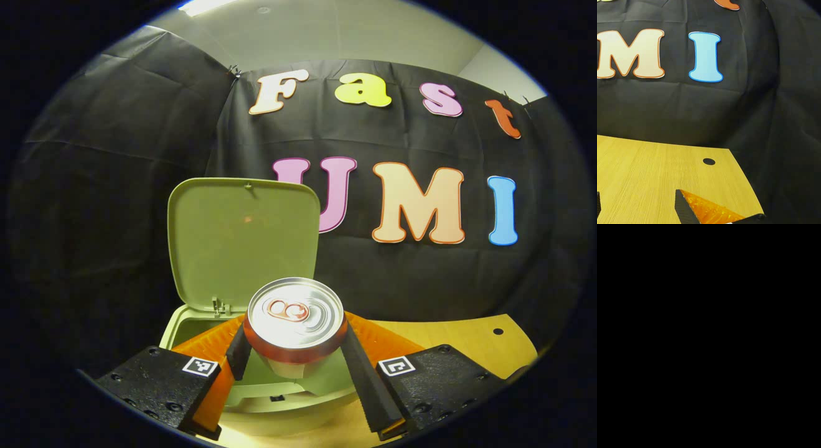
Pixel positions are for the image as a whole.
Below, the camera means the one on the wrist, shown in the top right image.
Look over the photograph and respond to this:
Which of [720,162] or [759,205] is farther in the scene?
[720,162]

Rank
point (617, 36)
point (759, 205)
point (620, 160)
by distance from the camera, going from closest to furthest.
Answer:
point (759, 205)
point (620, 160)
point (617, 36)

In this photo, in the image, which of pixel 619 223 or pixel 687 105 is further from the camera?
pixel 687 105

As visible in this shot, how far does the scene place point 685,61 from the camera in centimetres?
70.5

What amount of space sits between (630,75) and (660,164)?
47.6 cm

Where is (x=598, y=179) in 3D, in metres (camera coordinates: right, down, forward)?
(-0.316, 0.232, 0.341)

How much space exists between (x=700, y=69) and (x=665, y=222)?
2.243ft

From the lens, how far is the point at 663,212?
0.306 m

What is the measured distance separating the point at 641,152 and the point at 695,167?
0.242 metres

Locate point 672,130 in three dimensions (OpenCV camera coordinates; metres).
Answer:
(-0.178, 0.101, 0.751)

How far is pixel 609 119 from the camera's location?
66.7cm

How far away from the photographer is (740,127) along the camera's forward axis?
0.834 meters

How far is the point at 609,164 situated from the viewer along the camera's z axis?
439 mm

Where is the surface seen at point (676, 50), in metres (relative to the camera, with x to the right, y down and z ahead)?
(-0.122, -0.328, 0.688)

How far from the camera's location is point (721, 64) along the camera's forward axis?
747 millimetres

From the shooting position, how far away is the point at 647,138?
2.400 ft

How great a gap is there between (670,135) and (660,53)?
45.2 centimetres

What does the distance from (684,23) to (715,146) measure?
719 millimetres

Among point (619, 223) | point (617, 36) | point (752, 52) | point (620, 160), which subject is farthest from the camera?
point (752, 52)

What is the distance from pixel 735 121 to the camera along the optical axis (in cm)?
82.0

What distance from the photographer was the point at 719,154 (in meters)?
0.745

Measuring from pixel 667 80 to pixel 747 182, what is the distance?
0.591 metres
